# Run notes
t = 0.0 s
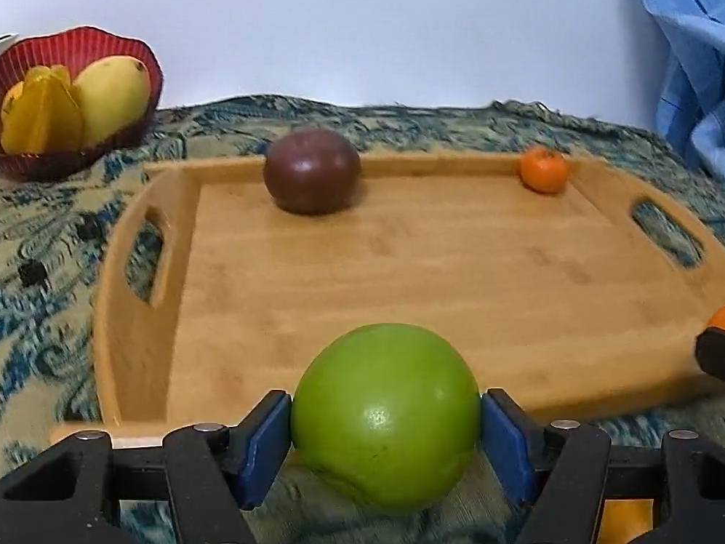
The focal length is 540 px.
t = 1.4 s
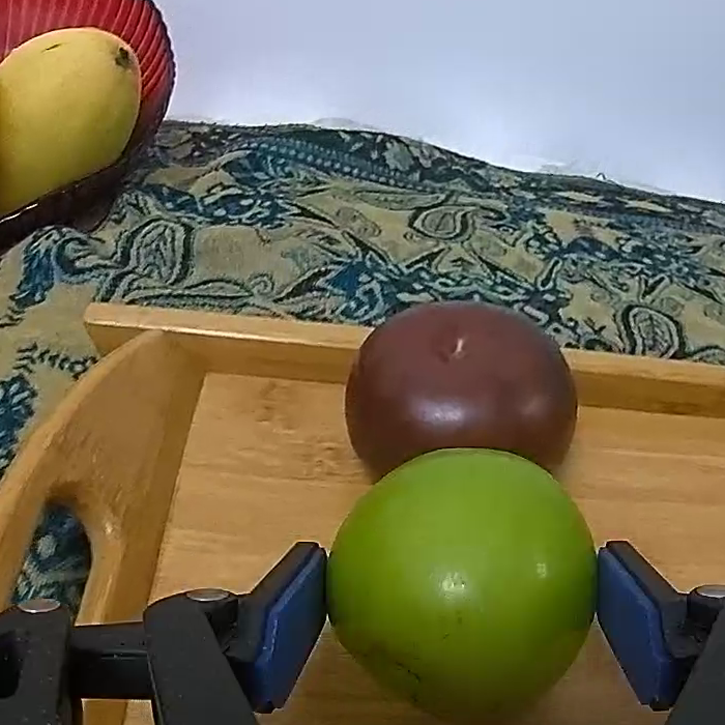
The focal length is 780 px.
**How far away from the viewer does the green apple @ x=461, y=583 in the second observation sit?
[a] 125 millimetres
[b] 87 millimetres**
a

